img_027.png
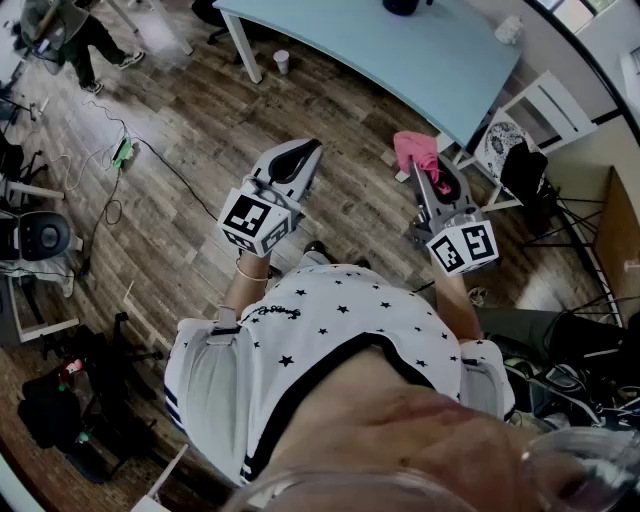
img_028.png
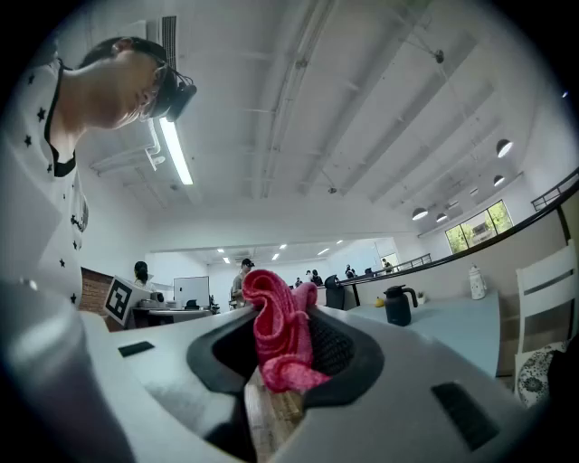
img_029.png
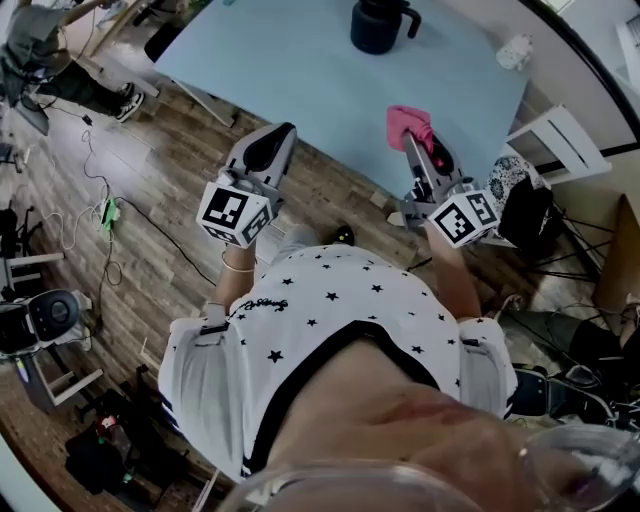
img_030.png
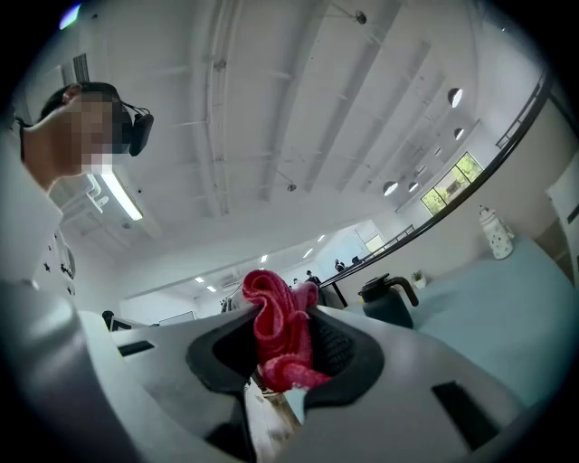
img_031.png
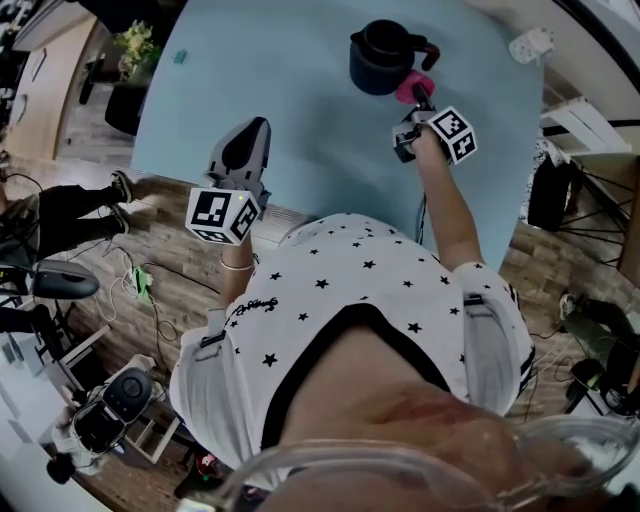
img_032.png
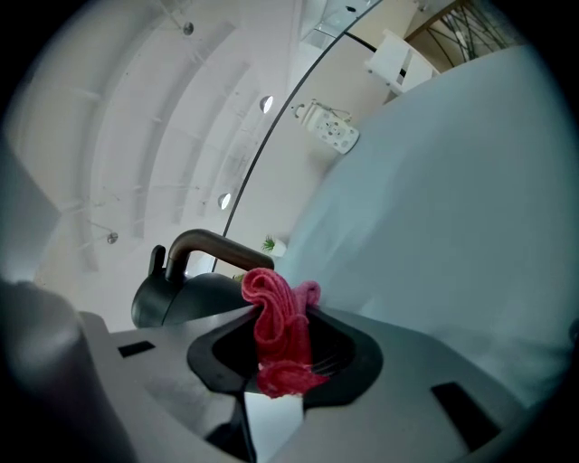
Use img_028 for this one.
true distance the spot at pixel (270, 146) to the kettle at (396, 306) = 2.6 m
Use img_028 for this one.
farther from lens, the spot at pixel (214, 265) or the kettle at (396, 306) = the spot at pixel (214, 265)
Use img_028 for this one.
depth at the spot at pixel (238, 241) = 3.0 m
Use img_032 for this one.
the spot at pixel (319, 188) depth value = 0.4 m
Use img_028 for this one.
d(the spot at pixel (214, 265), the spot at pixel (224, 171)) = 4.3 m
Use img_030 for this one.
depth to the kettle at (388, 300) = 0.3 m
